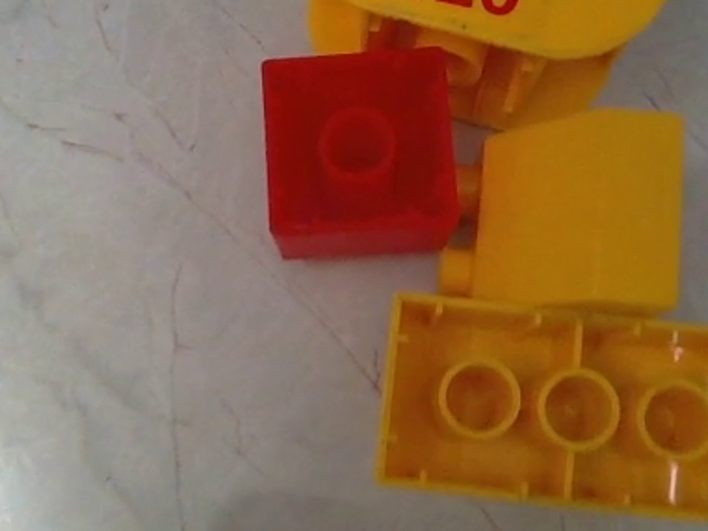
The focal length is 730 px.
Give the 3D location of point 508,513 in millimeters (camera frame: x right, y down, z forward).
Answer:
(29, 47, 135)

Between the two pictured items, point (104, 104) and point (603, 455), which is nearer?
point (603, 455)

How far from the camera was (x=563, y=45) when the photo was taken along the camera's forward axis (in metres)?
0.12

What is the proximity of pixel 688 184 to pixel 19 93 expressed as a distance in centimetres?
13.8

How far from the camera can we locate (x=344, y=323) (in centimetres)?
14.2

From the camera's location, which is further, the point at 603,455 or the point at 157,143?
the point at 157,143

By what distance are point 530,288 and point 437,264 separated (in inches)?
1.10

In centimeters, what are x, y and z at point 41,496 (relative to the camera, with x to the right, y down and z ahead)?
(-6.0, 4.4, 13.4)

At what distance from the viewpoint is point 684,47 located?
0.16 meters

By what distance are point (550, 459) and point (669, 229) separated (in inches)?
1.61

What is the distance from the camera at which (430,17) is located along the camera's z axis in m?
0.12

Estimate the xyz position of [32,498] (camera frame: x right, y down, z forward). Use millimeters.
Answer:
(-62, 45, 134)

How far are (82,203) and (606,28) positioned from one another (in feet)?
0.33

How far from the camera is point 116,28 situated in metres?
0.16

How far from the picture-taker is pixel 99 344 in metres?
0.14

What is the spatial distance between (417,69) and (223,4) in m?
0.05

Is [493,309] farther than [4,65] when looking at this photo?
No

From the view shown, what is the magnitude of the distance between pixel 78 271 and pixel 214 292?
2.8 cm

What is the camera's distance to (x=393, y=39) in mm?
136

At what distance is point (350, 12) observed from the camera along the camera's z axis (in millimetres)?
134

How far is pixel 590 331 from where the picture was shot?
122 mm
